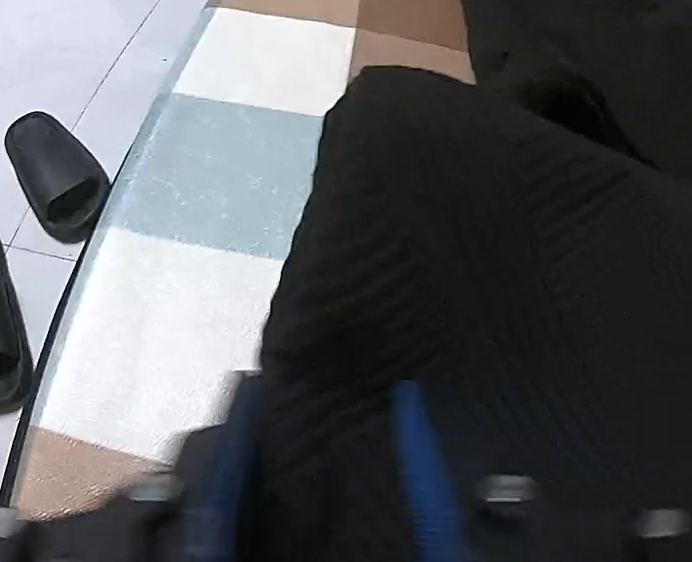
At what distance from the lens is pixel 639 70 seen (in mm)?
258

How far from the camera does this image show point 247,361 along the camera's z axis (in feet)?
0.510

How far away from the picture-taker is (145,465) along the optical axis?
13.4 centimetres

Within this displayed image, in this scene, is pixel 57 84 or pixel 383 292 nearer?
pixel 383 292

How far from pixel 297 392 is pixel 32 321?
2.476ft

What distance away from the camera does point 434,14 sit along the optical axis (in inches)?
10.65

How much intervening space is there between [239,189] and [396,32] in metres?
0.135

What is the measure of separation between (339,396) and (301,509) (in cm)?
2.7

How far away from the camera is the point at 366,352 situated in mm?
122

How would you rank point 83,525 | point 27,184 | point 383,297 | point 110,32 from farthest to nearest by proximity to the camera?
point 110,32 > point 27,184 > point 383,297 > point 83,525

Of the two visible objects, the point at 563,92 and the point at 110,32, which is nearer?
the point at 563,92

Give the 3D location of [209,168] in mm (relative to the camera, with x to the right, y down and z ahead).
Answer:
(-51, -42, 191)

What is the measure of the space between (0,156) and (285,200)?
96.0 centimetres

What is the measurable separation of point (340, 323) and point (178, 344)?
59 mm

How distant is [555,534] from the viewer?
64 mm

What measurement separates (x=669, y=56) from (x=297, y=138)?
257 mm

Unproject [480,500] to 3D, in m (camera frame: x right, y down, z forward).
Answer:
(0.021, 0.033, 0.073)

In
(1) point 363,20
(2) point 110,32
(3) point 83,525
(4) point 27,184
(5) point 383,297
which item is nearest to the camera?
(3) point 83,525

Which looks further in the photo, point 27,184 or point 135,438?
point 27,184

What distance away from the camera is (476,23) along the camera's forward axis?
0.255m

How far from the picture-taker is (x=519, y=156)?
155 millimetres

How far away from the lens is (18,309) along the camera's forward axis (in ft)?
2.320

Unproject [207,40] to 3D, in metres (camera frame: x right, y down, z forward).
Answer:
(-0.066, -0.116, 0.230)
